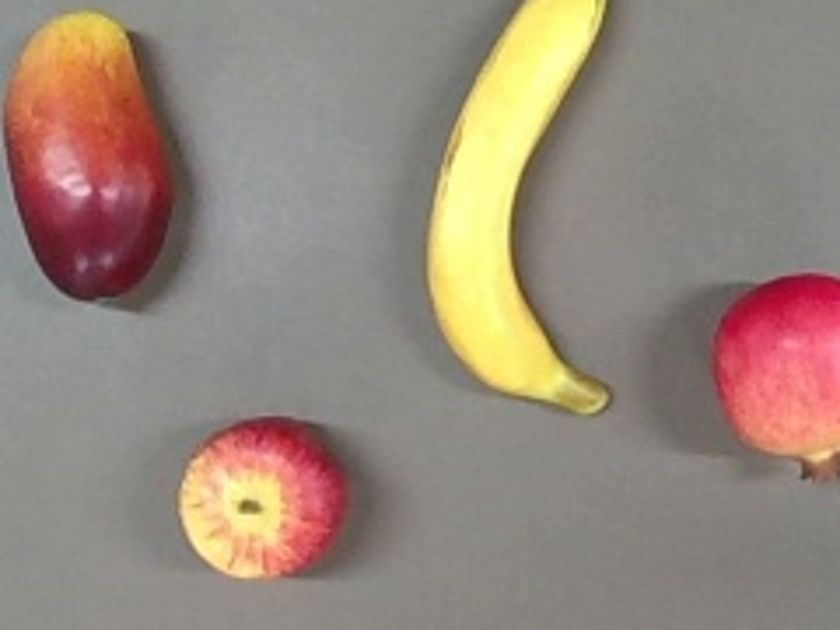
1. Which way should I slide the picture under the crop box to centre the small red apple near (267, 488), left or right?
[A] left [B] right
[B]
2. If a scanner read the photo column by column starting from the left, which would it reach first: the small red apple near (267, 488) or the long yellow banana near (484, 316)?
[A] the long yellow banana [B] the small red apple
[B]
